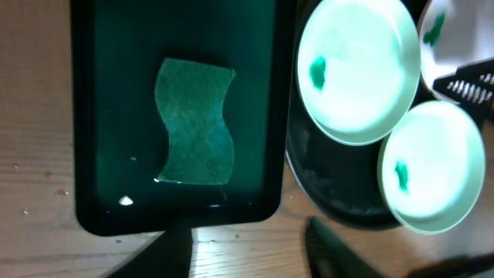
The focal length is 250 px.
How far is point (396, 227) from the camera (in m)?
0.357
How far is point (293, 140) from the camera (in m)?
0.296
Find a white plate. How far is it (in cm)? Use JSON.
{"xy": [431, 188], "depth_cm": 37.3}
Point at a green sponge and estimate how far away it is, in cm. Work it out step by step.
Pixel: (193, 83)
Endpoints: (193, 183), (195, 62)
Apparent size = √((195 - 193)² + (183 - 62)²) = 121 px
Real size ≈ 11.1 cm
Depth = focal length × real size / apparent size = 250 × 11.1 / 121 = 22.9 cm
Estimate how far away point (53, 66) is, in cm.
21.4
